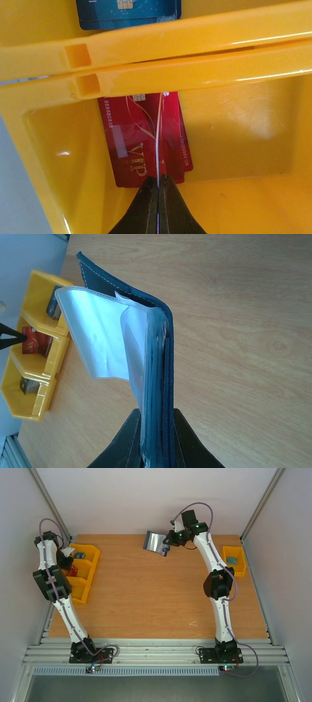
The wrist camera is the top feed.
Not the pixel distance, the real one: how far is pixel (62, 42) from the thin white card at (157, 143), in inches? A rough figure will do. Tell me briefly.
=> Straight line: 4 inches.
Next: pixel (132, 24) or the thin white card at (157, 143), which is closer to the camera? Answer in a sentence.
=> Pixel (132, 24) is nearer.
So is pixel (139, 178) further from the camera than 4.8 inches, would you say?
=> Yes.
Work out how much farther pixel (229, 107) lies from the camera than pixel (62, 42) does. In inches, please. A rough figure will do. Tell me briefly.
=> 3 inches more distance.
